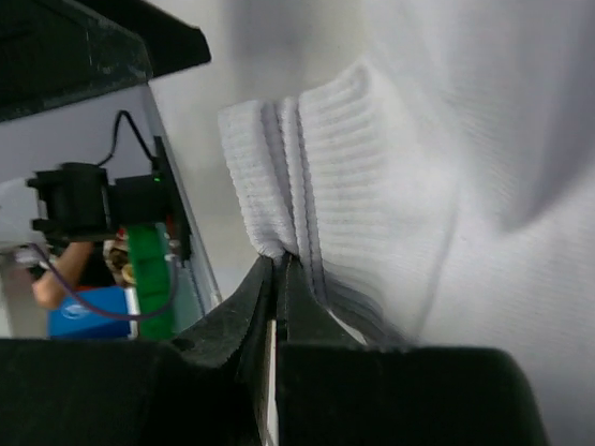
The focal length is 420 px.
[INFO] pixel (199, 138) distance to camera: 12.7 inches.
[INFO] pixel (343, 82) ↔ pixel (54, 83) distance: 3.7 inches.
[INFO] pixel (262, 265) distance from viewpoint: 5.2 inches.
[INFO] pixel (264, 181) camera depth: 5.4 inches.
